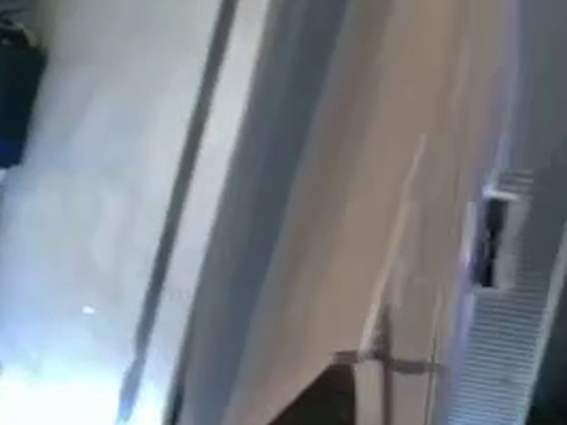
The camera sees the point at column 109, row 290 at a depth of 6.8 ft.
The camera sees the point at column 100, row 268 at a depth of 6.9 ft.
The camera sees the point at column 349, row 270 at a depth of 0.9 ft.
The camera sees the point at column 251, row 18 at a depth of 5.7 ft.
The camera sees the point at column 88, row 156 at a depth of 7.3 ft.
